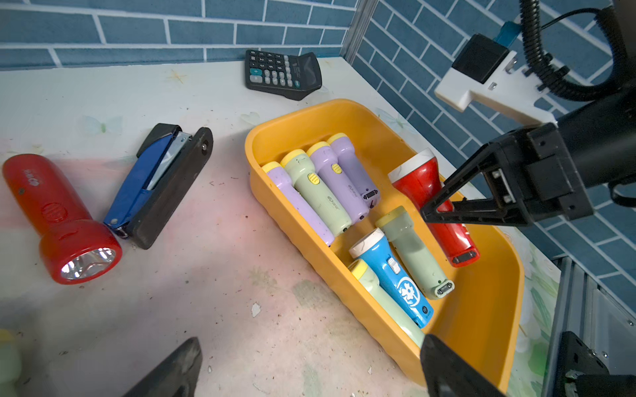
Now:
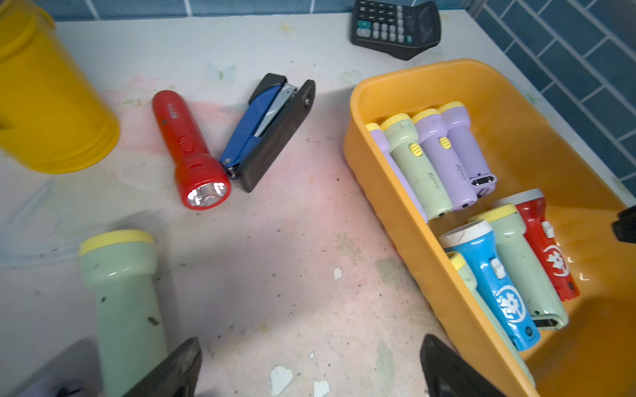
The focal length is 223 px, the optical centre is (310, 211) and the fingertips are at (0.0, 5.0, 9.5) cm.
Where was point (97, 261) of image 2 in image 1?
out of view
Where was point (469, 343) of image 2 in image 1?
[383, 336]
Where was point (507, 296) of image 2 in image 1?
[405, 286]
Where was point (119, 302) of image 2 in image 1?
out of view
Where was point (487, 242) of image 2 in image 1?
[382, 246]
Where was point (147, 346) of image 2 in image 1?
out of view
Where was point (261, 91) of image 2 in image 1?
[150, 143]
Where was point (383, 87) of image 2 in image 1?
[275, 129]
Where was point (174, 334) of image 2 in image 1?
out of view
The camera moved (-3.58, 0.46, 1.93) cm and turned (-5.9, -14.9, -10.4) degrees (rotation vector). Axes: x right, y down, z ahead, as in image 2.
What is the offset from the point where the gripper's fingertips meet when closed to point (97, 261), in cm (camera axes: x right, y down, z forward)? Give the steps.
Same point in image 1: out of view, so can't triangulate
Depth by eye: about 15.5 cm
Right of the camera: about -14.9 cm
Down from the camera: about 3.1 cm
Offset = (right, down, depth) - fingertips = (-14.9, 3.1, 15.5) - (0.0, 5.0, 9.5) = (-14.9, -1.9, 6.0) cm
Between the fingers? no
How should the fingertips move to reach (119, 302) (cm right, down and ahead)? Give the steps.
Same point in image 1: out of view, so can't triangulate
Depth by eye: about 15.4 cm
Right of the camera: about -13.2 cm
Down from the camera: about 5.8 cm
Offset = (right, down, depth) - fingertips = (-13.2, 5.8, 15.4) - (0.0, 5.0, 9.5) = (-13.2, 0.8, 5.9) cm
Between the fingers? no
